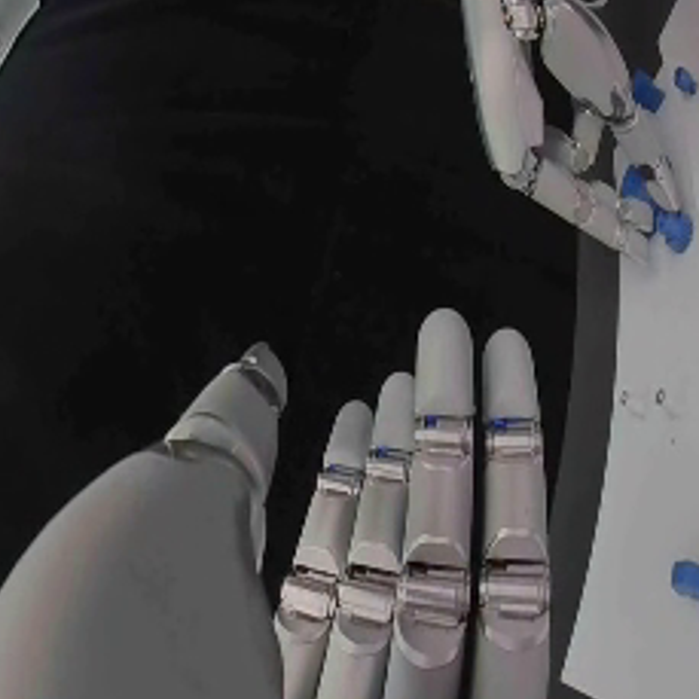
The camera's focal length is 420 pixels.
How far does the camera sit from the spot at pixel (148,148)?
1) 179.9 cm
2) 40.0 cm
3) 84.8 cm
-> 3
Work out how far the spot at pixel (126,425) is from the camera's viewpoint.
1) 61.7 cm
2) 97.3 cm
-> 1
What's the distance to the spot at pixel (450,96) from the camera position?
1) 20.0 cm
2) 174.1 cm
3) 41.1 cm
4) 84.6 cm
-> 4
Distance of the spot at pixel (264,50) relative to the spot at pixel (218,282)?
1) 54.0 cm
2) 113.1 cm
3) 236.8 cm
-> 1
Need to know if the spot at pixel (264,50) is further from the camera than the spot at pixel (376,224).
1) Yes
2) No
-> 1
